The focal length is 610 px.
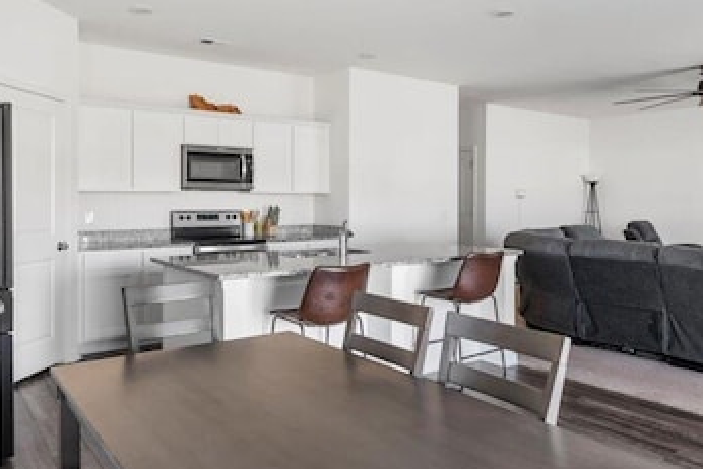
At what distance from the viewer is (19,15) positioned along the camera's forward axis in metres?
3.78

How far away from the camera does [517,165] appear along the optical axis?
894 centimetres

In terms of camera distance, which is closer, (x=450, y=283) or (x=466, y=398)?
(x=466, y=398)

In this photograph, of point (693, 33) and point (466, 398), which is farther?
point (693, 33)

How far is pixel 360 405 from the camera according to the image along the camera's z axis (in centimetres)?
155

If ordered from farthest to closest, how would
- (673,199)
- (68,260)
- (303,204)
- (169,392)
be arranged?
(673,199) → (303,204) → (68,260) → (169,392)

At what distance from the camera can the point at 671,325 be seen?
186 inches

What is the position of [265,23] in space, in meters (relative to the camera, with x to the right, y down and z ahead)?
(-0.66, -1.60, 4.52)

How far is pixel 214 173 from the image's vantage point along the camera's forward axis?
5565 mm

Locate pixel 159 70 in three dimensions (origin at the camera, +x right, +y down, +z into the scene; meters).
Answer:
(-1.79, -1.53, 5.50)

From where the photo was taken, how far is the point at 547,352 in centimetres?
162

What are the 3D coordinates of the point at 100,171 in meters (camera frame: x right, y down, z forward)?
(-2.07, -0.52, 4.89)

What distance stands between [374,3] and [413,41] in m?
1.08

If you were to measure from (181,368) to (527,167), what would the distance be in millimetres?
8028

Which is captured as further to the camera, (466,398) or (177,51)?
(177,51)

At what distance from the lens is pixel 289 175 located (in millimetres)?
6136

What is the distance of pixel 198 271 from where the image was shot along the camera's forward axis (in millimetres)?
3273

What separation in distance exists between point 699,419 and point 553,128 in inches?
255

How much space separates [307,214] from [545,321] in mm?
2619

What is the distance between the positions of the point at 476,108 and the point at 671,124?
2.93 meters

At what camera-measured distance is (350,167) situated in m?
6.10

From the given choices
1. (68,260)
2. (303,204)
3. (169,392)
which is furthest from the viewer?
(303,204)

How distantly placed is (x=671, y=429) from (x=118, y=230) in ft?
14.3
